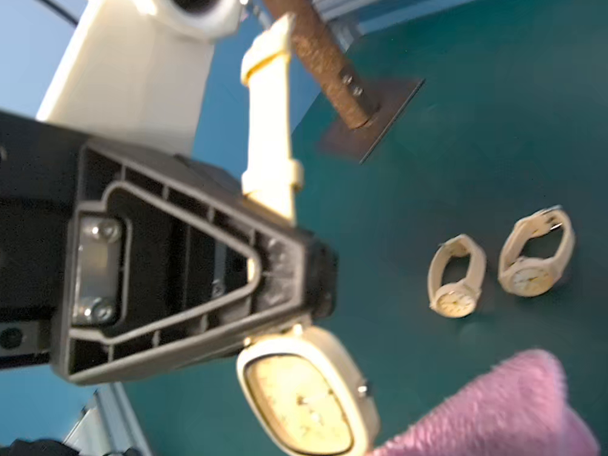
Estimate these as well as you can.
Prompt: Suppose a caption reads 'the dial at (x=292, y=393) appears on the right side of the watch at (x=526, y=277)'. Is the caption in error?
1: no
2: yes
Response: 2: yes

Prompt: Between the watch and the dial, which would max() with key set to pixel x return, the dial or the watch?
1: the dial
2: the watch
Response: 2: the watch

